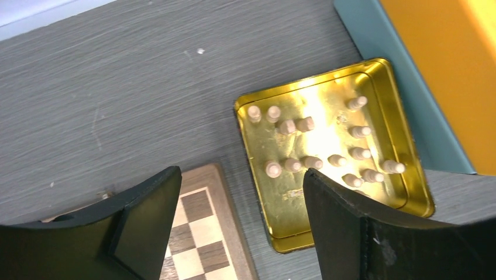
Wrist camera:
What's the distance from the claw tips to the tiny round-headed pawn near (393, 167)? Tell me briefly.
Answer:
21.1 centimeters.
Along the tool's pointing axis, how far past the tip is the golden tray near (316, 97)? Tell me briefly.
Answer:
Roughly 15.9 centimeters ahead of the tips.
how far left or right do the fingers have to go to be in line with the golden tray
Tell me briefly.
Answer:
Approximately 9.1 centimeters to the right.
